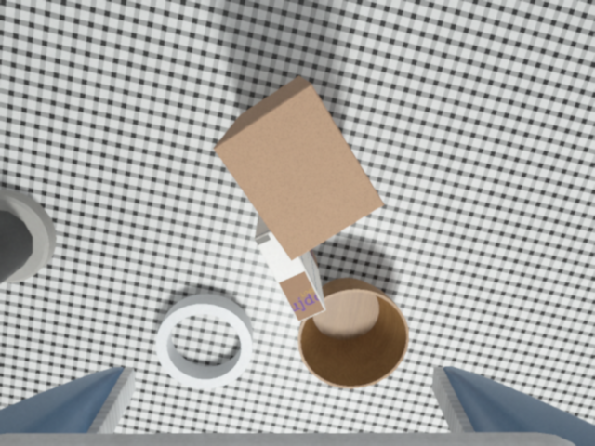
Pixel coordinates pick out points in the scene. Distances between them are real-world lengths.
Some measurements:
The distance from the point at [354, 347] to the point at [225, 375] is 13.8cm.
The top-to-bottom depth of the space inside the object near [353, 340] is 6.1cm.
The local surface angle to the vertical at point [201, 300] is 2 deg.
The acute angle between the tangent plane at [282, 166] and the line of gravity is 90 deg.
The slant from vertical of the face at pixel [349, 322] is 90 deg.
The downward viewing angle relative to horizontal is 73 deg.
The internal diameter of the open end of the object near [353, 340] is 10.0cm.
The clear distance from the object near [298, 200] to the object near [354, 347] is 9.3cm.
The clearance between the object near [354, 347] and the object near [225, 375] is 5.4cm.
